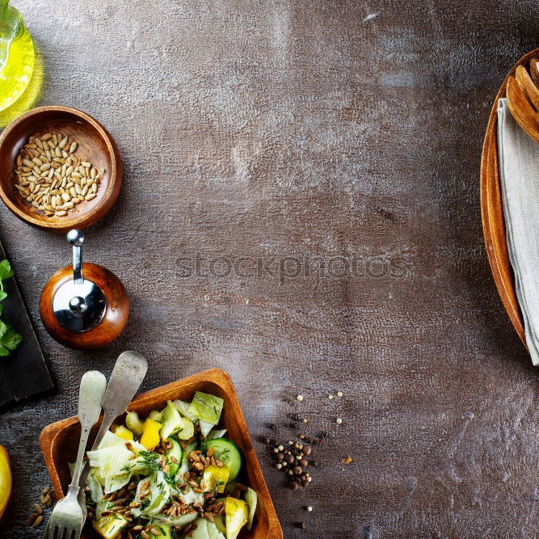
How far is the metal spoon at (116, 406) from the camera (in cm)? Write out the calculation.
Edges: (140, 354), (92, 450)
Physical span across the line of sight ≈ 8.8 cm
Span in pixels = sqrt((140 - 92)^2 + (450 - 354)^2) = 107 px
Focal length ≈ 880 px
Distance from the camera = focal length * physical span / span in pixels = 880 * 8.8 / 107 = 72.4 cm
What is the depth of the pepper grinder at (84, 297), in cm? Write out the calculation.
Edges: (79, 230), (79, 349)
Physical span across the line of sight ≈ 10.2 cm
Span in pixels = 349 - 230 = 119 px
Distance from the camera = focal length * physical span / span in pixels = 880 * 10.2 / 119 = 75.4 cm
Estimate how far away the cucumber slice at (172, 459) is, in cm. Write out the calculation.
Edges: (173, 438), (173, 475)
Physical span across the line of sight ≈ 3.1 cm
Span in pixels = 475 - 438 = 37 px
Distance from the camera = focal length * physical span / span in pixels = 880 * 3.1 / 37 = 73.7 cm
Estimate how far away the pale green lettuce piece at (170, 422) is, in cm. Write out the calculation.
Edges: (169, 400), (165, 439)
Physical span across the line of sight ≈ 3.2 cm
Span in pixels = sqrt((169 - 165)^2 + (439 - 400)^2) = 39 px
Distance from the camera = focal length * physical span / span in pixels = 880 * 3.2 / 39 = 72.2 cm
